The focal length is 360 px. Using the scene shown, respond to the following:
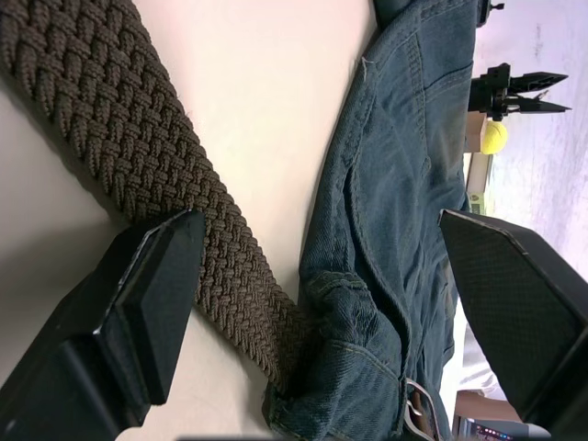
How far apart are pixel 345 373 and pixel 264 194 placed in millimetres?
77

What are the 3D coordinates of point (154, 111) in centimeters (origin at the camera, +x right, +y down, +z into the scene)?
(-3.1, -2.5, 8.3)

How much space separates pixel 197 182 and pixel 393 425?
184mm

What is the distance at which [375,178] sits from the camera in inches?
8.08

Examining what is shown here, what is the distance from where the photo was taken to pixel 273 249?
13.9cm

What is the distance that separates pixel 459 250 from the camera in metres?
0.09

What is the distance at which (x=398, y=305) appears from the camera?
0.22 m

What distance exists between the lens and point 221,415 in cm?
12.0

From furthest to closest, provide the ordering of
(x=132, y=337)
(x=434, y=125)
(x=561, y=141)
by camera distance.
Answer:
1. (x=561, y=141)
2. (x=434, y=125)
3. (x=132, y=337)

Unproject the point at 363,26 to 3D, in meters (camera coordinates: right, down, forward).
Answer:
(0.038, -0.102, 0.190)

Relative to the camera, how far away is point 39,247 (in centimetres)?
7.3

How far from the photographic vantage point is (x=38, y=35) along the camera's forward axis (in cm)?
6.4

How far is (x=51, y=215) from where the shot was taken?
0.07m

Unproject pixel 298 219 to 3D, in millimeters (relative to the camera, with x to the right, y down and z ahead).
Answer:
(2, 0, 153)

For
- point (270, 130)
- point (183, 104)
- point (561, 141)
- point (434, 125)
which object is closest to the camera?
point (183, 104)

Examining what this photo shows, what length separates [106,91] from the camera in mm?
75

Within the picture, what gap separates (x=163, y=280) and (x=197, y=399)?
5.9cm

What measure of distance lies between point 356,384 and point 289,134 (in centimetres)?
10.8

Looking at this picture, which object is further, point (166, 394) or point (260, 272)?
point (260, 272)

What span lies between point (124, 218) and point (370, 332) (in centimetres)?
11.6

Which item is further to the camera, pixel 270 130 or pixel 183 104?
pixel 270 130

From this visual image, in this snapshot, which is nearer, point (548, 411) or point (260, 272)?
point (548, 411)

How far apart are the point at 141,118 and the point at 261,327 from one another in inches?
3.12
